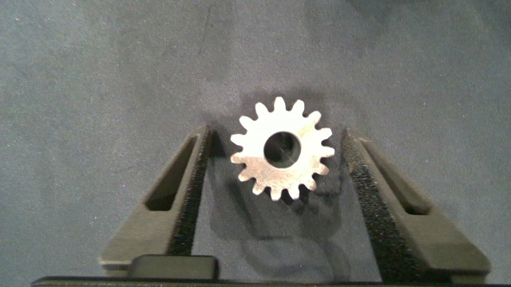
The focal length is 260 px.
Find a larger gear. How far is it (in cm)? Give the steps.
Pixel: (279, 174)
Endpoints: (282, 99), (282, 190)
Span in the image = 190 - 99 = 91 px
Actual span ≈ 3.7 cm
Distance from the camera = focal length · actual span / span in the image = 260 · 3.7 / 91 = 10.6 cm
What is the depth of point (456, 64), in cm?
13.0
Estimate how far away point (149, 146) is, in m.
0.13
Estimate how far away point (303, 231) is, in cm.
13.6
